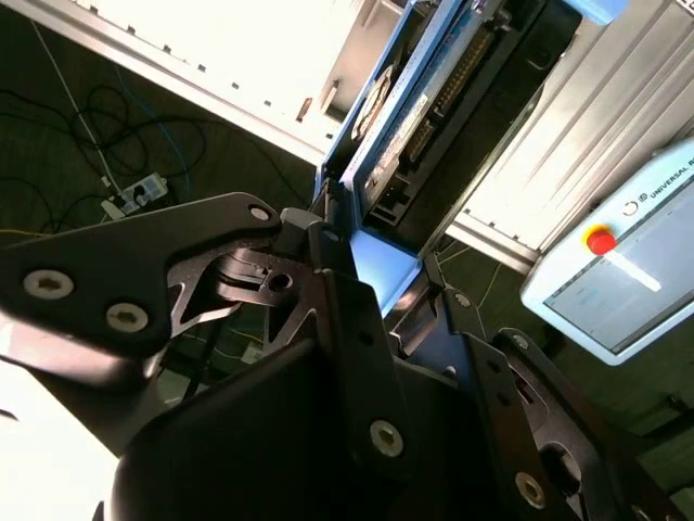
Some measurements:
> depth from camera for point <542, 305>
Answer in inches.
22.8 inches
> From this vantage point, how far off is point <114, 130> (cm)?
134.9 centimetres
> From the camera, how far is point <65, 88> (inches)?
50.8 inches
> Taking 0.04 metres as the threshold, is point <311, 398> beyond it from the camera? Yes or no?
yes
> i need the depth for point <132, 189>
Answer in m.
1.419 metres
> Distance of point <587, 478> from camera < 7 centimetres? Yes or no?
no
